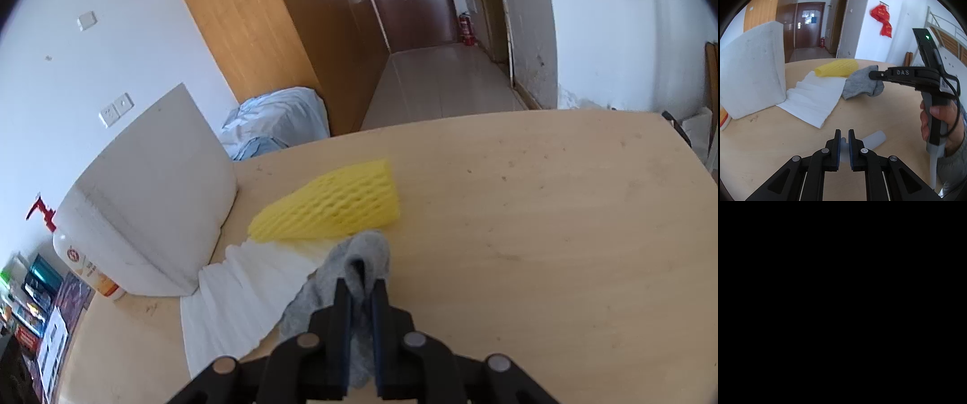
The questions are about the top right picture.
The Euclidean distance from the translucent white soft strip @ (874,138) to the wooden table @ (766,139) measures 0.180 m.
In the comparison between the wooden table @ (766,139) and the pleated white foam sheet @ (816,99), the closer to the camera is the wooden table.
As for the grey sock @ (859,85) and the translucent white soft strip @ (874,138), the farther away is the grey sock.
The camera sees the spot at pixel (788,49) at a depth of 1.683 m.
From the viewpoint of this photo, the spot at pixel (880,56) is 1.534 m away.
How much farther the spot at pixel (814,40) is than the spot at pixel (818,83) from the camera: 2.626 m.
